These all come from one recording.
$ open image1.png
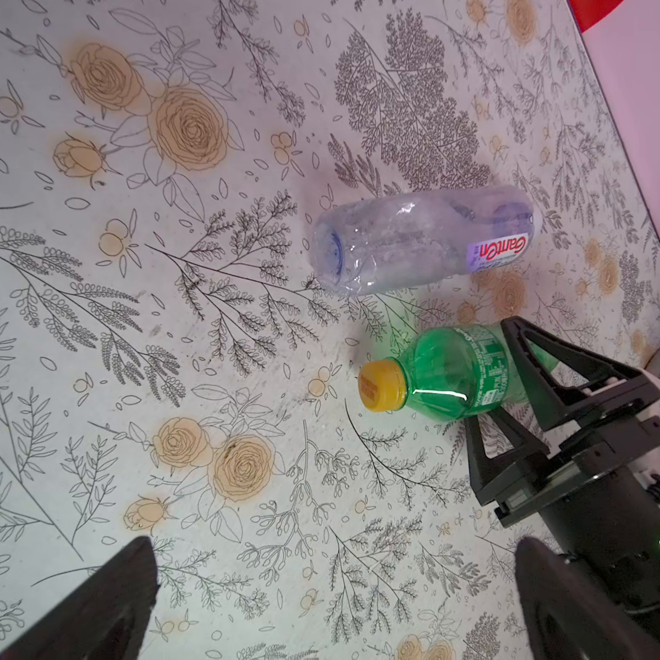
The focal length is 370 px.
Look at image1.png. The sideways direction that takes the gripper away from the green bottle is left.
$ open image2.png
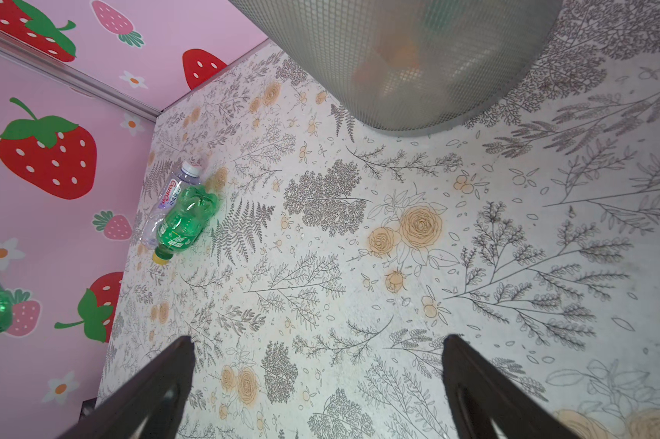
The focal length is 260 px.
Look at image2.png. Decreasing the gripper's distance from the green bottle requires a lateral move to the left.
